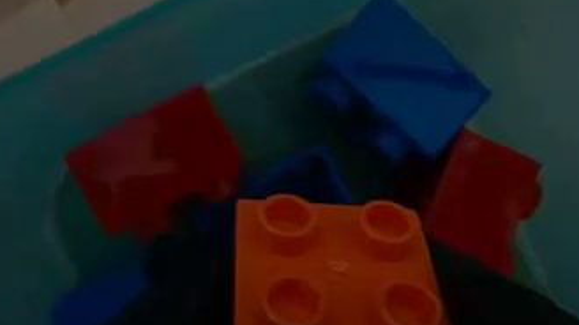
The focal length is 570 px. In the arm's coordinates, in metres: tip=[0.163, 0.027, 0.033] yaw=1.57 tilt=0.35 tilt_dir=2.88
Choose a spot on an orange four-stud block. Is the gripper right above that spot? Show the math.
Orange four-stud block: at (341, 299)
Where the gripper would land: (323, 258)
Error right in the picture ≈ -0.003 m
Error up in the picture ≈ -0.001 m
Picture right, in the arm's axes = (cos(yaw), sin(yaw)) = (cos(1.57), sin(1.57)) = (0.001, 1.000)
Picture up, in the arm's axes = (-sin(yaw), cos(yaw)) = (-1.000, 0.001)
Move = error right · picture right + error up · picture up = -0.003 · (0.001, 1.000) + (-0.001) · (-1.000, 0.001) = (0.001, -0.003) m
Target = tip + move = (0.163, 0.027) + (0.001, -0.003) = (0.164, 0.024) m
Distance to move = √(0.001² + (-0.003)²) = 0.003 m
Lined up (within 0.02 m)? 0.003 < 0.02, so yes
